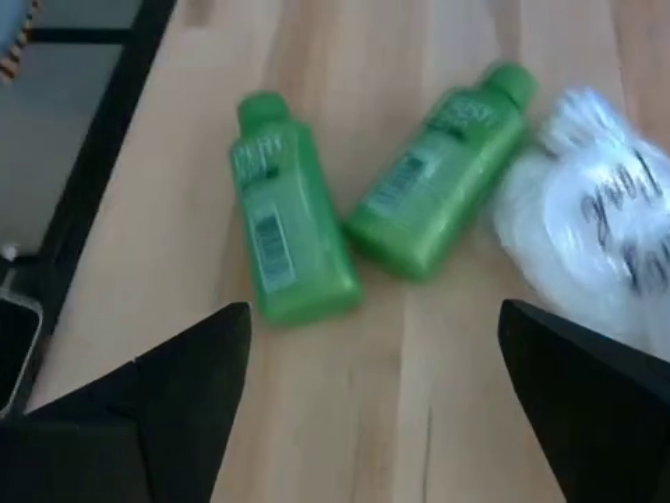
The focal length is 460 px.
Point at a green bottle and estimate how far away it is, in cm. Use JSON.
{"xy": [415, 211], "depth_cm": 15.8}
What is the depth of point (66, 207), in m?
0.20
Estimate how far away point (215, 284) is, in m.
0.18
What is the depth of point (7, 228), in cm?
20.4
